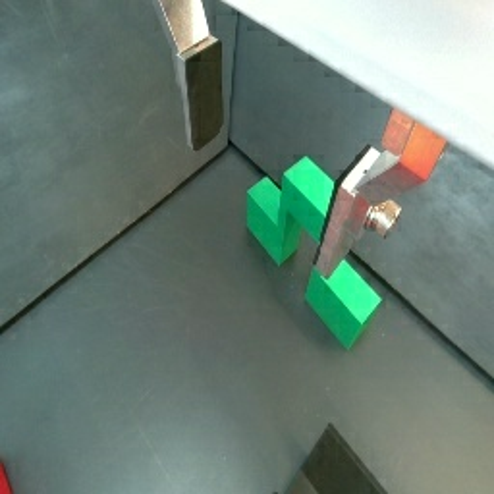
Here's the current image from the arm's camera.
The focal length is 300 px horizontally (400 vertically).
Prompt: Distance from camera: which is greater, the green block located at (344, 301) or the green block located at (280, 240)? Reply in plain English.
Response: Comparing how far the green block located at (344, 301) and the green block located at (280, 240) are from the camera, the farther is the green block located at (280, 240).

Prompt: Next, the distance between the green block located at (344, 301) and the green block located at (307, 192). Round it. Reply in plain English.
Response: Measured point to point, the green block located at (344, 301) and the green block located at (307, 192) are 8 centimeters apart.

